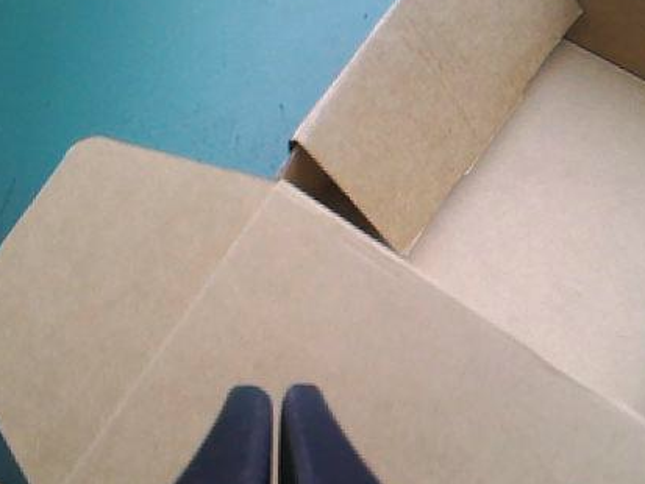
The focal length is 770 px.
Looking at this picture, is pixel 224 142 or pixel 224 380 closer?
pixel 224 380

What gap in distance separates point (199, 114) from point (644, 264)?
26.4 cm

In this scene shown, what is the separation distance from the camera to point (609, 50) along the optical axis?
461 millimetres

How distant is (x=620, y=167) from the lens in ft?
1.484

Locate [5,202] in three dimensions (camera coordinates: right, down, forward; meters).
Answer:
(-0.181, -0.023, 0.430)

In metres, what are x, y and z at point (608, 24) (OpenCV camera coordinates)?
(0.156, -0.120, 0.441)

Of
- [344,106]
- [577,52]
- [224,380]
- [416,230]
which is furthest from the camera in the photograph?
[577,52]

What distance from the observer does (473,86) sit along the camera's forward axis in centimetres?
41.2

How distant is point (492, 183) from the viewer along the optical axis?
456 millimetres

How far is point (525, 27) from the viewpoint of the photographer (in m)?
0.423

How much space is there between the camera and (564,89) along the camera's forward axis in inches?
18.52

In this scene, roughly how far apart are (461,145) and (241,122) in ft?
0.429

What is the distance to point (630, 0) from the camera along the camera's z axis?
0.414 meters

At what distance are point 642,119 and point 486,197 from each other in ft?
0.326

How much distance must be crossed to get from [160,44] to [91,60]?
0.144 feet

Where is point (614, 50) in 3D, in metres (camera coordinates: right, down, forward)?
(0.166, -0.109, 0.458)

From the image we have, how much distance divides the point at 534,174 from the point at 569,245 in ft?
0.157

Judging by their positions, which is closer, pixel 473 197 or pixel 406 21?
pixel 406 21

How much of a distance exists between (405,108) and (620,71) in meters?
0.167

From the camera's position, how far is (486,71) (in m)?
0.415

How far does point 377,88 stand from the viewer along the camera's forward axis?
0.358 m

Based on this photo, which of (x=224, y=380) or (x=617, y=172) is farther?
(x=617, y=172)

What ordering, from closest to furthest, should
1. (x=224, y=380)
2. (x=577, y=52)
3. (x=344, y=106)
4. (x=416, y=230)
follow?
(x=224, y=380)
(x=344, y=106)
(x=416, y=230)
(x=577, y=52)
